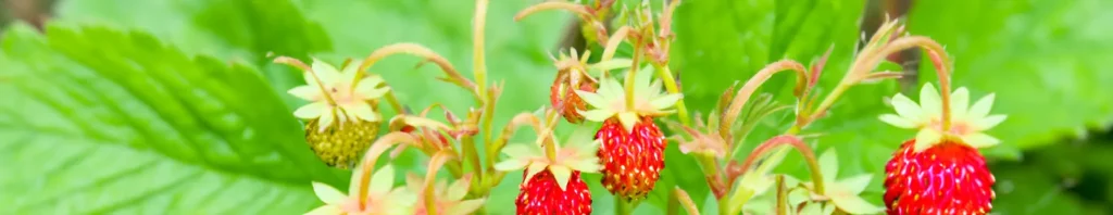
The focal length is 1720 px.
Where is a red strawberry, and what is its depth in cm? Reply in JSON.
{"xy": [630, 133], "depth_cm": 28.2}
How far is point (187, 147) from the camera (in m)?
0.374
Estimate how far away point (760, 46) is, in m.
0.343
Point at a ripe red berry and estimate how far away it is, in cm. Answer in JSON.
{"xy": [632, 157], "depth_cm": 28.1}
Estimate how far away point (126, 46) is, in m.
0.356
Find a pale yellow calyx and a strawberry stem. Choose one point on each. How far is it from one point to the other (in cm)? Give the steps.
Pale yellow calyx: pixel (933, 118), depth ≈ 28.6 cm
Strawberry stem: pixel (420, 53), depth ≈ 29.1 cm
Difference across the image ≈ 8.6 cm
Depth difference = 29.1 − 28.6 = 0.5 cm
Total distance = √(difference across the image² + depth difference²) = √(8.6² + 0.5²) = 8.6 cm
